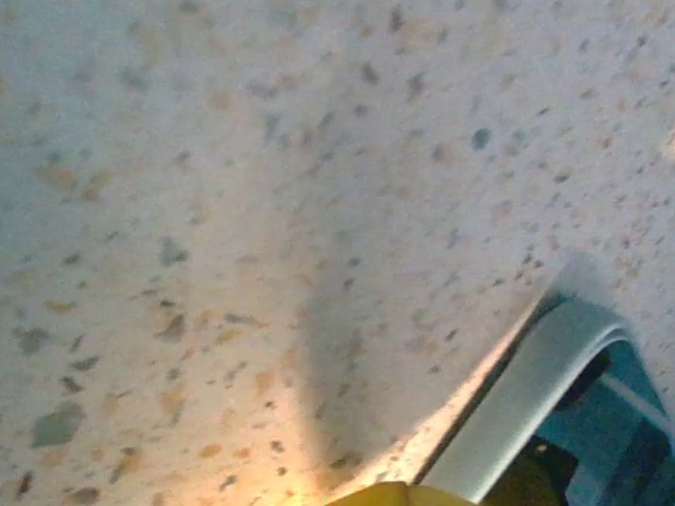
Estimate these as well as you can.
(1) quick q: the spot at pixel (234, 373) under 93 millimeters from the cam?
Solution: yes
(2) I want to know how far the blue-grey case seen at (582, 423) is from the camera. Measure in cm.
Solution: I'd say 11.2 centimeters.
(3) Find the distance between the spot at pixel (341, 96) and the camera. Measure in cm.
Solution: Around 6.8 centimeters.
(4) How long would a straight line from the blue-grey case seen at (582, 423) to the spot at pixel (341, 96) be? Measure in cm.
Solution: Around 8.2 centimeters, point to point.
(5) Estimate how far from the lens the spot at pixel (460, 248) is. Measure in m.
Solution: Maybe 0.090 meters.
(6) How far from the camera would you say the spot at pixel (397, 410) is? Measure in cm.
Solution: 9.4 centimeters.
